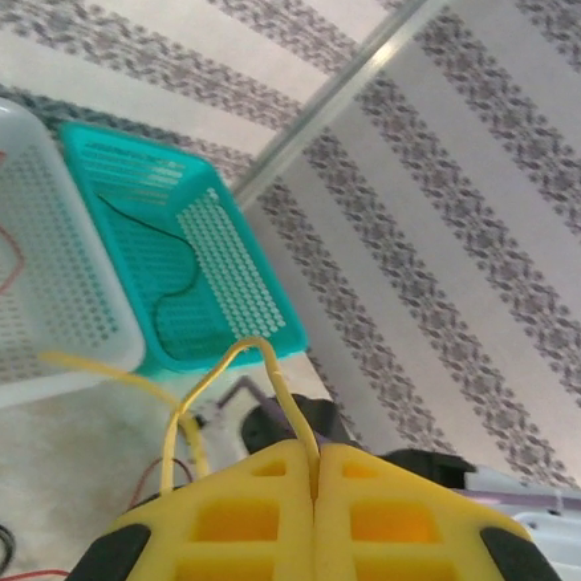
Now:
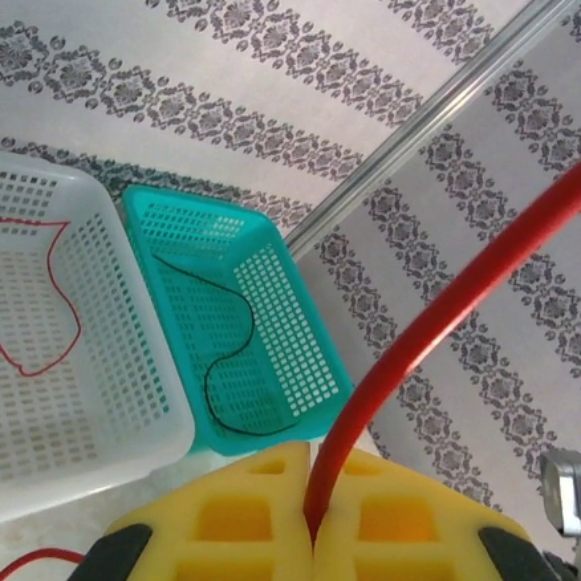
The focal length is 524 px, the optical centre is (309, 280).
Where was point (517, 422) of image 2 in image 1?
[455, 349]
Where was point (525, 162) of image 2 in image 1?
[454, 103]
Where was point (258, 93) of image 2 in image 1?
[193, 29]
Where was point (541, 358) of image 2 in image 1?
[474, 288]
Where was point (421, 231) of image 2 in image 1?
[359, 176]
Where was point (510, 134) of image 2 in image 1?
[439, 77]
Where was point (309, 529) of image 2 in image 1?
on the gripper
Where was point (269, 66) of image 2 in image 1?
[204, 1]
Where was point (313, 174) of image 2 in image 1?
[253, 122]
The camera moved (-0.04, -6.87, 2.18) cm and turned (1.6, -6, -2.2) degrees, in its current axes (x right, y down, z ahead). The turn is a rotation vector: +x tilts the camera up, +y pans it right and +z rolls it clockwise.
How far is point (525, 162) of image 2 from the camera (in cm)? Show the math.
Same point in image 1: (454, 103)
Lens distortion: small
With the camera's turn undone = (454, 103) rotated by (-1.6, 6, 2.2) degrees = (520, 120)
Disparity in y = 120 - 162 = -42 px
Pixels from centre = 120 - 280 = -160 px
Depth = (focal length × move down - pixels from centre × move ahead) / disparity = (524 × (-6.87) - (-160) × 2.18) / (-42) = (-3599.88 - (-348.8)) / (-42) = -3251.08 / (-42) = 77.4 cm
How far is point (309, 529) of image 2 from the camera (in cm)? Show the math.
Same point in image 1: it moves with the camera, so can't triangulate
Depth by eye ≈ 6.5 cm
